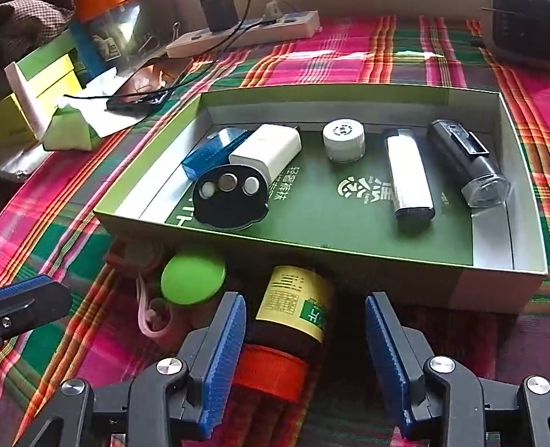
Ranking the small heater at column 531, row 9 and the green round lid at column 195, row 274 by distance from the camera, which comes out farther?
small heater

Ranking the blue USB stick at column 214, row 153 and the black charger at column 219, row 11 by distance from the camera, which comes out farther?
black charger

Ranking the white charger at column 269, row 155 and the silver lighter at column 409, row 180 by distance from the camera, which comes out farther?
white charger

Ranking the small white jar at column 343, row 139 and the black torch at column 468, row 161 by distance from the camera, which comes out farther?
small white jar

